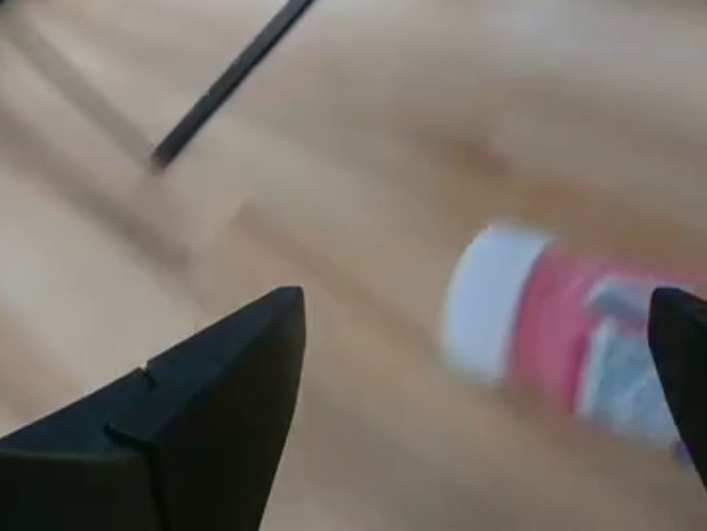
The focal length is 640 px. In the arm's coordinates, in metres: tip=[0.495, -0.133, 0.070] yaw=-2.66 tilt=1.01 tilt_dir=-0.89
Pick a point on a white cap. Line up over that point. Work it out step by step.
White cap: at (504, 249)
Where the gripper would land: (552, 429)
Gap right in the picture: about -0.002 m
Gap up in the picture: about 0.035 m
Picture right, in the arm's axes = (cos(yaw), sin(yaw)) = (cos(-2.66), sin(-2.66)) = (-0.886, -0.463)
Picture up, in the arm's axes = (-sin(yaw), cos(yaw)) = (0.463, -0.886)
Move = gap right * picture right + gap up * picture up = -0.002 * (-0.886, -0.463) + 0.035 * (0.463, -0.886) = (0.018, -0.030) m
Goal = tip + move = (0.495, -0.133) + (0.018, -0.030) = (0.513, -0.163) m
Length of the move = sqrt(0.018^2 + (-0.030)^2) = 0.035 m
Lined up to begin with (within 0.02 m)? 0.035 >= 0.02, so no
